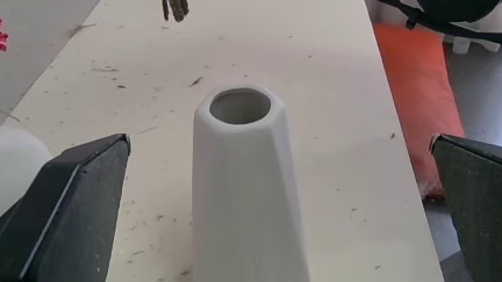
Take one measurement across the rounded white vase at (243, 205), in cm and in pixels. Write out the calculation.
True span ≈ 5.5 cm
Endpoints: (193, 205), (298, 205)
Span in pixels = 298 − 193 = 105 px
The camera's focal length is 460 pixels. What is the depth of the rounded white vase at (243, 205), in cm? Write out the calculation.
Distance = focal length × true span ÷ span in pixels = 460 × 5.5 ÷ 105 = 24.1 cm
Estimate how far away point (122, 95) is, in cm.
48.0
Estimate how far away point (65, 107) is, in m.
0.471
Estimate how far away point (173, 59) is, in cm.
53.4
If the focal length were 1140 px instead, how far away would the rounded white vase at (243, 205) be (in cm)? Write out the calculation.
Distance = focal length × true span ÷ span in pixels = 1140 × 5.5 ÷ 105 = 59.7 cm
